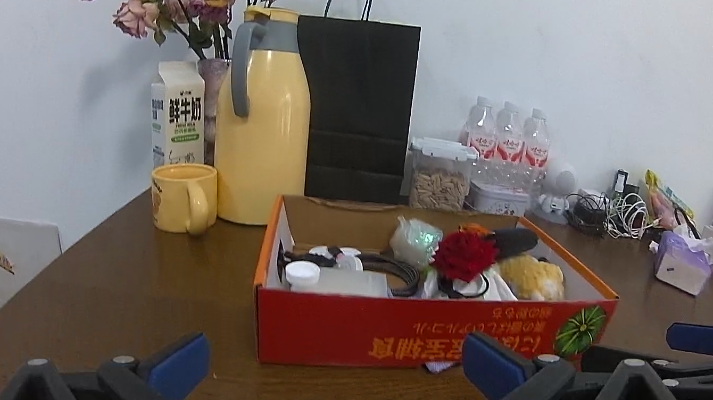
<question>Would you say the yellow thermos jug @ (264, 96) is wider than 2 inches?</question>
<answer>yes</answer>
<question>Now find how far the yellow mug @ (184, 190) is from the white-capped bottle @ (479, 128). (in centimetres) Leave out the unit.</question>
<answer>56.2</answer>
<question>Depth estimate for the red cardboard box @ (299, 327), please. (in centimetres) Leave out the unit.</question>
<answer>27.9</answer>
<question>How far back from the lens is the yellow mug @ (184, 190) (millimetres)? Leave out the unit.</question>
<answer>488</answer>
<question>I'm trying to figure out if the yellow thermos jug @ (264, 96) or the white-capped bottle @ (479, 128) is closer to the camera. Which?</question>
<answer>yellow thermos jug</answer>
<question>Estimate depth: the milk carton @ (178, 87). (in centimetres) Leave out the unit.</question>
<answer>56.0</answer>
